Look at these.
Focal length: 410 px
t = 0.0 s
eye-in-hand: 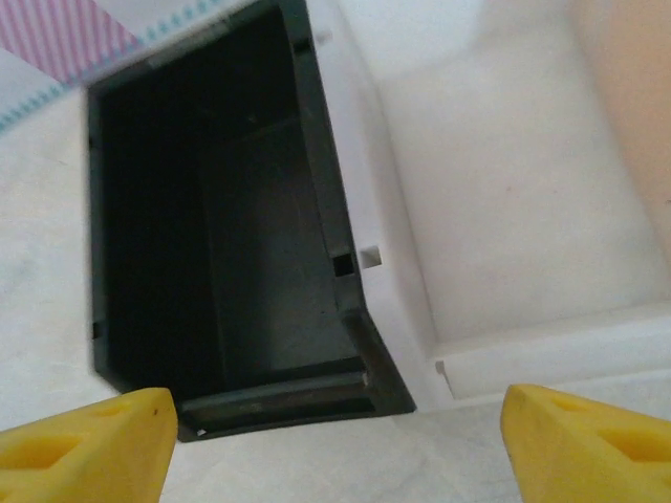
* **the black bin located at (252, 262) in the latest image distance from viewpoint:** 0.24 metres.
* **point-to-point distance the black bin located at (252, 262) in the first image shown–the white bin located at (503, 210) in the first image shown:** 0.14 metres.
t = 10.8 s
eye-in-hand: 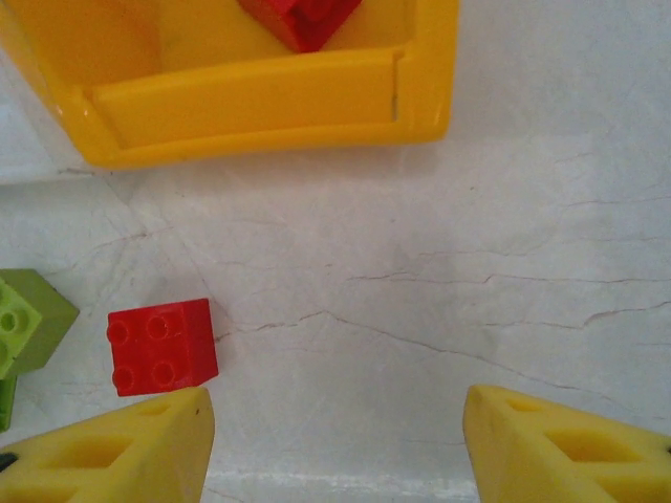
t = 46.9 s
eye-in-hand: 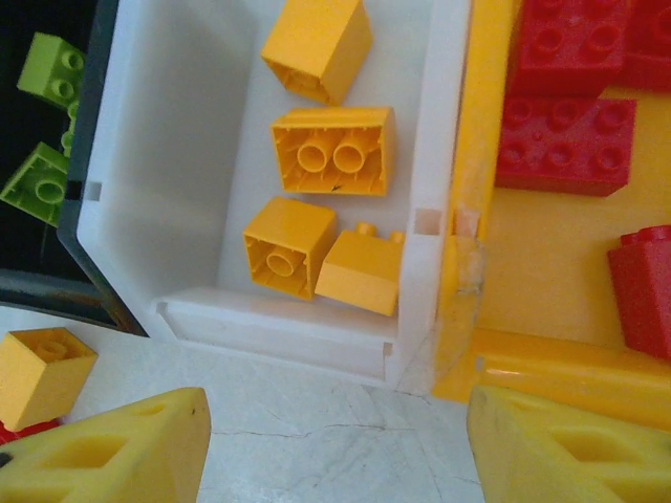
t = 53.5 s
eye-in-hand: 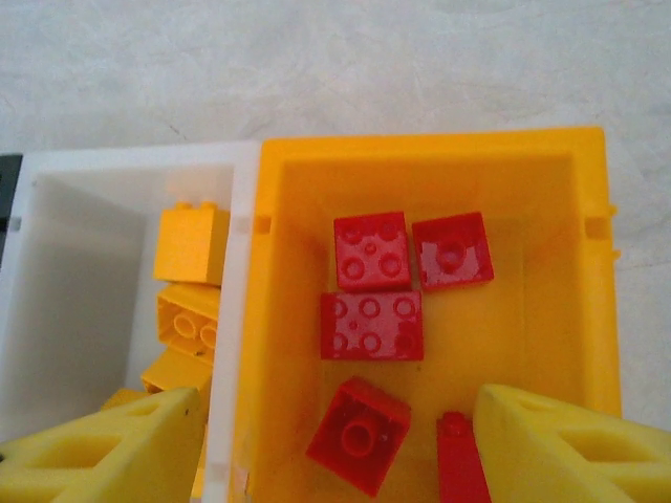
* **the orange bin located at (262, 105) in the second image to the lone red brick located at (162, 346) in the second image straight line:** 0.09 metres.
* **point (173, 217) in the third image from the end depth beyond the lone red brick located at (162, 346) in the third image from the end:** 0.02 metres.
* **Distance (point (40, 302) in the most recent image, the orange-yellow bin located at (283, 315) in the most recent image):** 0.12 metres.
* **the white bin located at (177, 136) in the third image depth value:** 0.17 metres.
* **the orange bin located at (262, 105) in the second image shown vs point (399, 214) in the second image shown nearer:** The orange bin located at (262, 105) in the second image shown.
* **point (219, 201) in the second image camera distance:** 0.17 metres.
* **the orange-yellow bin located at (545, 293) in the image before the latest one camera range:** 0.17 metres.
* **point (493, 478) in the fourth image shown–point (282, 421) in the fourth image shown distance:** 0.09 metres.
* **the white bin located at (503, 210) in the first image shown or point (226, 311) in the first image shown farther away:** Point (226, 311) in the first image shown.
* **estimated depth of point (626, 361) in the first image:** 0.14 metres.
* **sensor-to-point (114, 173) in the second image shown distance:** 0.18 metres.
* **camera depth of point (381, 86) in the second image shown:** 0.11 metres.
